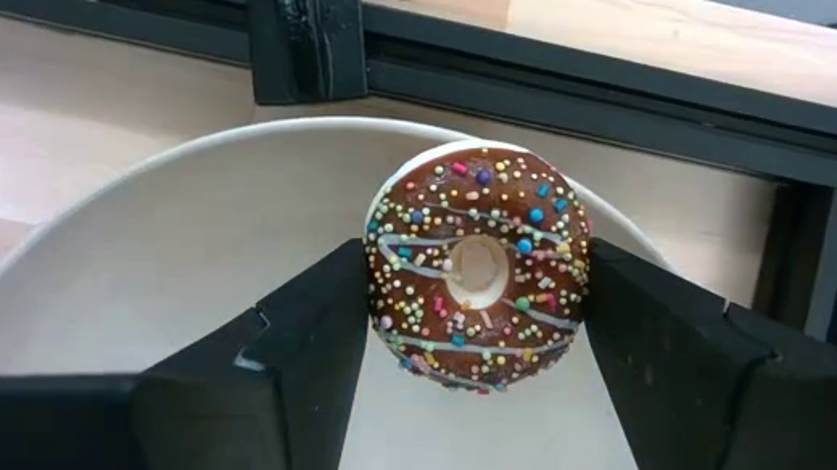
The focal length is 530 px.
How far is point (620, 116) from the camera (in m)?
0.13
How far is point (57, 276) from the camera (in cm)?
11.8
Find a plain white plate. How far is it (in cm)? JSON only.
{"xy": [153, 261], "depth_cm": 12.4}
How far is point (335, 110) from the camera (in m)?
0.14
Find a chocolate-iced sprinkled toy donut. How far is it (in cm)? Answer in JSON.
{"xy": [478, 227], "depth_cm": 9.7}
